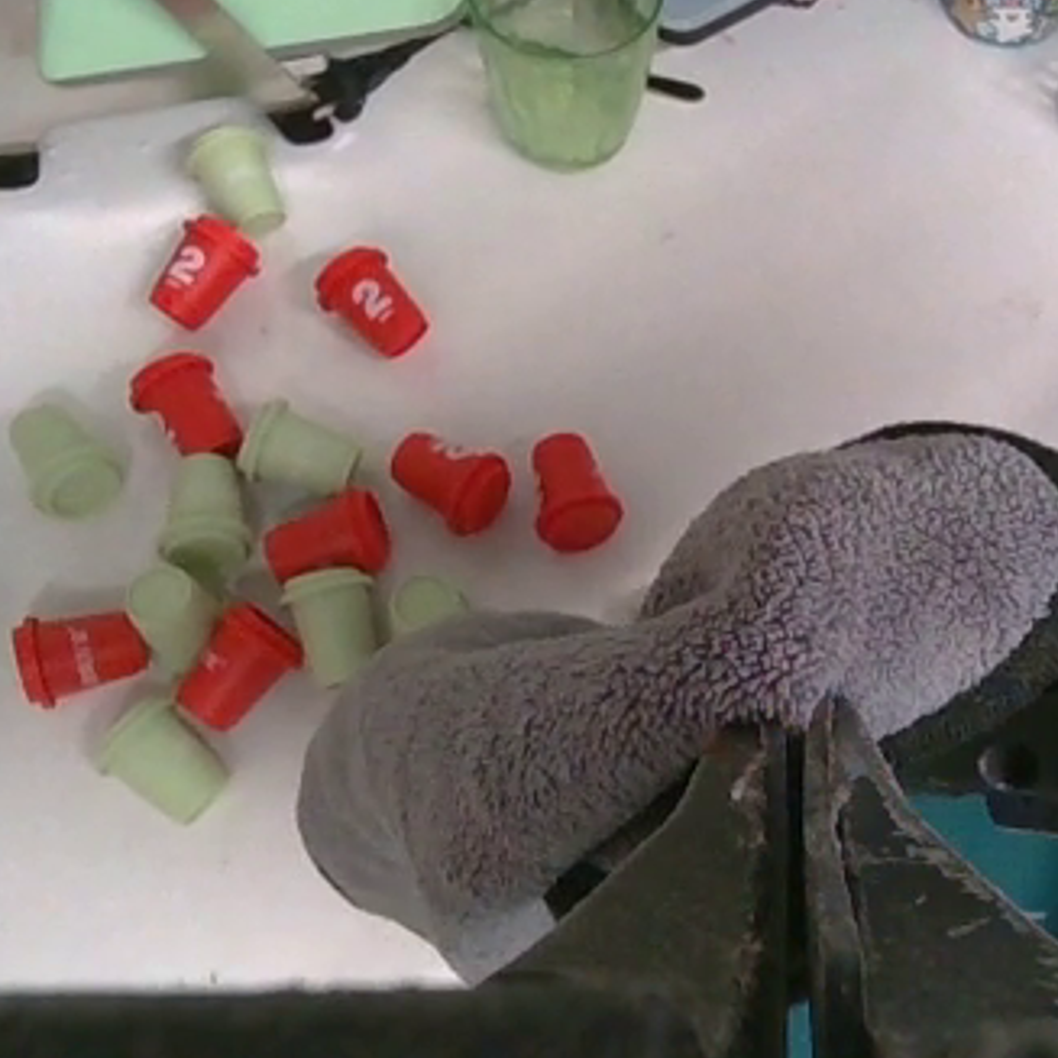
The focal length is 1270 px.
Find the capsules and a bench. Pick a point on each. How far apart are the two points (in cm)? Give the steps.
Capsules: at (331, 535), depth ≈ 49.8 cm
Bench: at (910, 270), depth ≈ 60.3 cm
Gap in the image plane ≈ 27.4 cm
Depth gap = 60.3 − 49.8 = 10.5 cm
Straight-line distance = √(gap in the image plane² + depth gap²) = √(27.4² + 10.5²) = 29.3 cm
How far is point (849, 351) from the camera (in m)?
0.58
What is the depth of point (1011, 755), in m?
0.21
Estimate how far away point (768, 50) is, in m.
0.65
